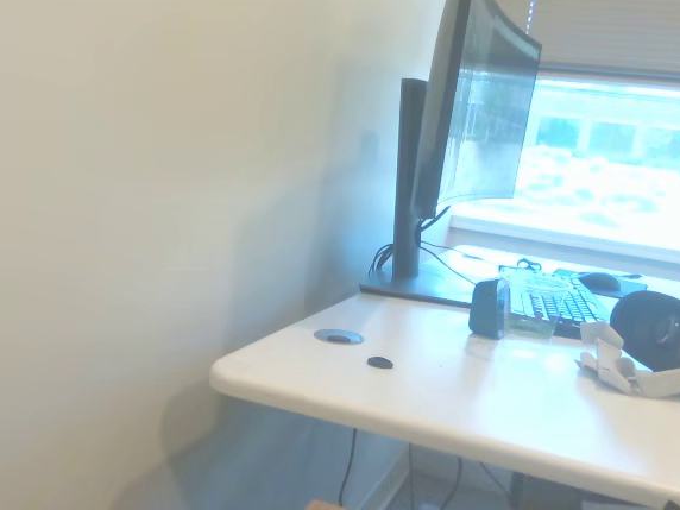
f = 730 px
<question>If something is placed just right of the dark rounded headset in the picture, is it on the side of the dark rounded headset that faces the dark curved monitor?</question>
<answer>no</answer>
<question>If this photo were flipped left to right, which half would the dark rounded headset appear in, left or right?</question>
<answer>left</answer>
<question>If you pan a magnifier upward starting at the photo's bottom edge, which of the dark rounded headset or the dark curved monitor does it pass over first?</question>
<answer>the dark rounded headset</answer>
<question>Would a line sliding down from the top of the photo reach the dark curved monitor before the dark rounded headset?</question>
<answer>yes</answer>
